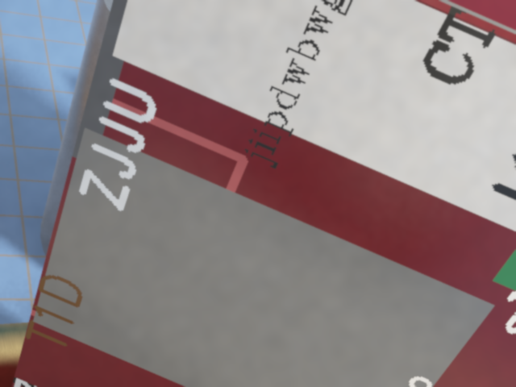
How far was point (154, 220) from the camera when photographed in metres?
0.152

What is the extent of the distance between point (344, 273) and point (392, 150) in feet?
0.087

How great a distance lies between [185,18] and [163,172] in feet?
0.094

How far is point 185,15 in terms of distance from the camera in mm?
128

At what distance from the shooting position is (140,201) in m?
0.150

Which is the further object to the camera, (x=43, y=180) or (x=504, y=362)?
(x=43, y=180)

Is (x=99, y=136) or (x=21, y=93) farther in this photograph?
(x=21, y=93)

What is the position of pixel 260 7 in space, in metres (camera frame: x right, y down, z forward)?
(0.000, -0.027, 0.124)

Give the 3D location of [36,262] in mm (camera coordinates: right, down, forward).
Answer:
(-81, 25, 317)

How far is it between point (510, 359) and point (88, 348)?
3.24 inches

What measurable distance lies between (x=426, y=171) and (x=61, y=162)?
191mm

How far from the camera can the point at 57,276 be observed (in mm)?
166

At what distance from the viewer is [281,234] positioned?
0.483ft

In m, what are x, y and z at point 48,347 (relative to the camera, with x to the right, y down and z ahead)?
(-0.043, 0.032, 0.178)

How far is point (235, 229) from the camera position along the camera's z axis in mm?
149

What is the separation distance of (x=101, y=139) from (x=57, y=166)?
0.550ft

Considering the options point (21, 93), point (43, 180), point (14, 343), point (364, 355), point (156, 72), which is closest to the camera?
point (156, 72)

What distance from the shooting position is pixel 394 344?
15.6 centimetres

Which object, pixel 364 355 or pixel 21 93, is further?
pixel 21 93

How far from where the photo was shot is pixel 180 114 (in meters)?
0.138

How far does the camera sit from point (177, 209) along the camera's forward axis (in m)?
0.149

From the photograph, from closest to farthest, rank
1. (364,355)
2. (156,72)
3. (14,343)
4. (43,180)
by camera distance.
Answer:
(156,72), (364,355), (14,343), (43,180)
